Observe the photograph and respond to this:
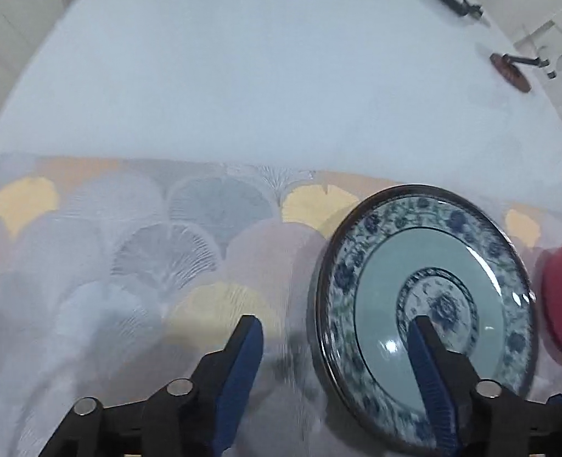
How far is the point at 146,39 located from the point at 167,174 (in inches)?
6.38

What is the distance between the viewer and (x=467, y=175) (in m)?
0.27

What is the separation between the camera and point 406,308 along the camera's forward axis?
18.7 centimetres

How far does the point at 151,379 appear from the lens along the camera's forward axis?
0.14 metres

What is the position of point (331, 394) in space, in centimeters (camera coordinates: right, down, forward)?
(2.4, 8.6, 15.8)

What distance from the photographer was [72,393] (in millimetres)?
128

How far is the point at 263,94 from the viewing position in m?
0.25

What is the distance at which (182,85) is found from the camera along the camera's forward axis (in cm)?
23.6

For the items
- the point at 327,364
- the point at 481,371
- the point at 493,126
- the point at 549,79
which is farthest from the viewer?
the point at 549,79

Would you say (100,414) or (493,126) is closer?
(100,414)

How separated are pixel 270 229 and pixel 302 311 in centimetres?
4.9

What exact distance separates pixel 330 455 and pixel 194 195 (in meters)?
0.16

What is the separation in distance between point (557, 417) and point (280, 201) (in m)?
0.17

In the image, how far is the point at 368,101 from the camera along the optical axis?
27.8 cm

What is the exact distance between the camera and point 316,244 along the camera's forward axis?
0.19 m

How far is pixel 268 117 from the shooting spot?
23.9cm

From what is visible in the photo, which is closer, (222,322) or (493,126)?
(222,322)

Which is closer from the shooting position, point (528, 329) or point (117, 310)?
point (117, 310)

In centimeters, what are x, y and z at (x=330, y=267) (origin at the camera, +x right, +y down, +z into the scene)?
(2.6, 2.0, 17.5)

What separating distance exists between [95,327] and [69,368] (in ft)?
0.09

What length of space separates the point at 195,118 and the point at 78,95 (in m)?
0.10

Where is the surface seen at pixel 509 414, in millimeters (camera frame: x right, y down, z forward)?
(51, 44, 56)

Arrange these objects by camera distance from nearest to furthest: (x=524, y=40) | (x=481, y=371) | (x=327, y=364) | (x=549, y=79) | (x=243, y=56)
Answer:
1. (x=327, y=364)
2. (x=481, y=371)
3. (x=243, y=56)
4. (x=549, y=79)
5. (x=524, y=40)
